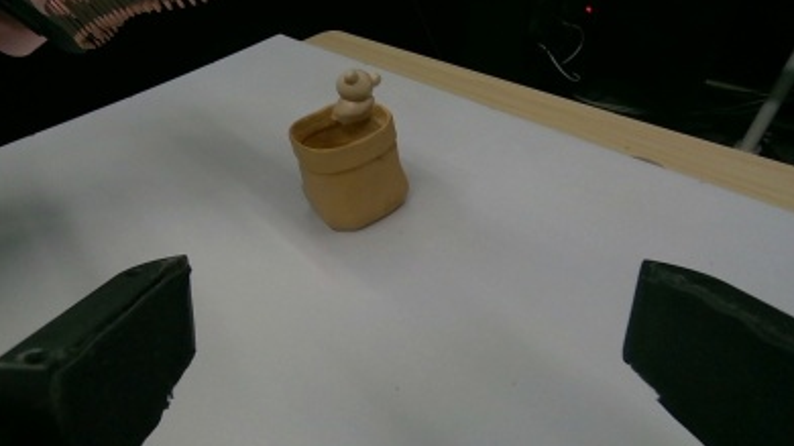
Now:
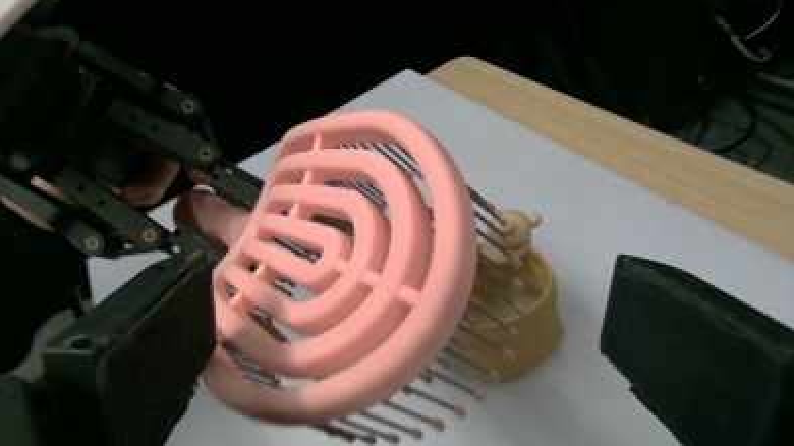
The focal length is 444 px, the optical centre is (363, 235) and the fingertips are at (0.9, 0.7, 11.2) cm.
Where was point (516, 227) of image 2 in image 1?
[358, 78]
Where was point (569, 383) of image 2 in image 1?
[417, 229]
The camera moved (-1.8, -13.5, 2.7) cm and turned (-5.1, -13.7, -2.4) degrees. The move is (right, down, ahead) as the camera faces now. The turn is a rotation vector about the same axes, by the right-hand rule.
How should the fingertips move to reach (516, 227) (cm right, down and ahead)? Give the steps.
Match in image 1: (358, 78)
Lens distortion: small
Corrected for the turn = (358, 78) rotated by (5.1, 13.7, 2.4) degrees = (476, 29)
Parallax in y = 29 − 227 = -198 px
Pixels from centre = 29 − 235 = -206 px
Depth = (focal length × move down − pixels from centre × move ahead) ÷ parallax = (444 × (-13.5) − (-206) × 2.7) ÷ (-198) = (-5994 − (-556.2)) ÷ (-198) = -5437.8 ÷ (-198) = 27.5 cm
Right of the camera = (x − centre x) × depth ÷ focal length = (516 − 363) × 27.5 ÷ 444 = 9.5 cm
Down from the camera = (y − centre y) × depth ÷ focal length = (227 − 235) × 27.5 ÷ 444 = -0.5 cm
Offset = (right, down, depth) − fingertips = (9.5, -0.5, 27.5) − (0.9, 0.7, 11.2) = (8.6, -1.2, 16.3) cm
Between the fingers? no
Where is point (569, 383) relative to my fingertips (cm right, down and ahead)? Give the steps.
Match in image 1: (417, 229)
Lens distortion: small
Corrected for the turn = (417, 229) rotated by (5.1, 13.7, 2.4) degrees = (532, 192)
Parallax in y = 192 − 383 = -191 px
Pixels from centre = 192 − 235 = -43 px
Depth = (focal length × move down − pixels from centre × move ahead) ÷ parallax = (444 × (-13.5) − (-43) × 2.7) ÷ (-191) = (-5994 − (-116.1)) ÷ (-191) = -5877.9 ÷ (-191) = 30.8 cm
Right of the camera = (x − centre x) × depth ÷ focal length = (569 − 363) × 30.8 ÷ 444 = 14.3 cm
Down from the camera = (y − centre y) × depth ÷ focal length = (383 − 235) × 30.8 ÷ 444 = 10.3 cm
Offset = (right, down, depth) − fingertips = (14.3, 10.3, 30.8) − (0.9, 0.7, 11.2) = (13.4, 9.6, 19.6) cm
Between the fingers? no
